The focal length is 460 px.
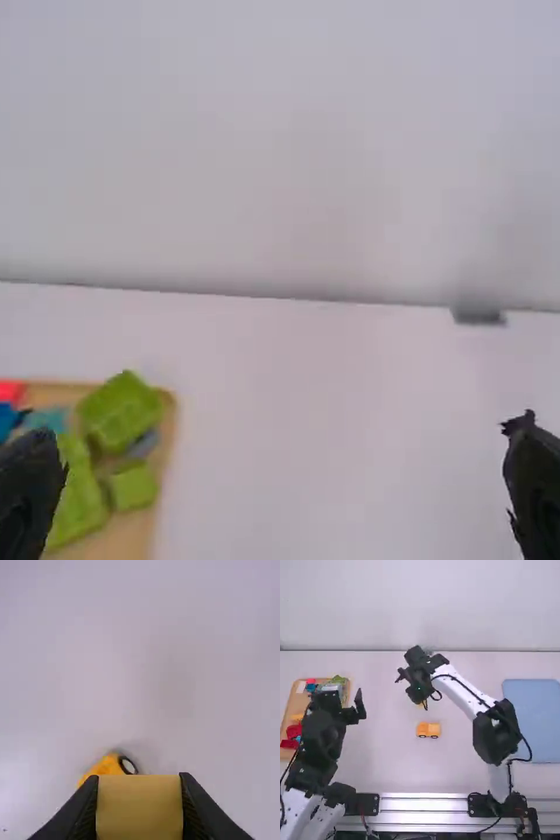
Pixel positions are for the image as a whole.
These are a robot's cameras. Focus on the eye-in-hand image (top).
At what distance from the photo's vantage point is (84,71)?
1.555 ft

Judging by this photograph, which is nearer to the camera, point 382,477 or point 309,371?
point 382,477

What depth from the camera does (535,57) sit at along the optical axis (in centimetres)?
43.6

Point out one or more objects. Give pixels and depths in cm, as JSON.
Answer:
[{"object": "red block", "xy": [1, 392], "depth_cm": 45.9}]

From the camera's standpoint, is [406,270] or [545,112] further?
[406,270]

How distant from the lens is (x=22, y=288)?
0.620 meters

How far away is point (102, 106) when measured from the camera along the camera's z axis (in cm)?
49.6

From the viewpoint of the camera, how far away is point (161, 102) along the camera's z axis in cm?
48.9

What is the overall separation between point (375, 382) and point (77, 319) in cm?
37.5

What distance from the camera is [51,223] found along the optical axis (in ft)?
1.957

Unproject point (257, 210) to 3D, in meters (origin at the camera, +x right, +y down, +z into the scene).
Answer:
(-0.028, -0.085, 0.563)

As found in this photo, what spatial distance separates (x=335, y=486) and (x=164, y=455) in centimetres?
16.1

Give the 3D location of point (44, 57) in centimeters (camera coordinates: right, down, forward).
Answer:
(-24.2, -22.9, 46.8)

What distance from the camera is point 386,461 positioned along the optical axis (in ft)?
1.418

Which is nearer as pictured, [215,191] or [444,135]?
[444,135]

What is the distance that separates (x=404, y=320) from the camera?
0.586 meters

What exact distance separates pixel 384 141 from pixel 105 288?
40.9 centimetres

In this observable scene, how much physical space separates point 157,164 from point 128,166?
0.036 meters
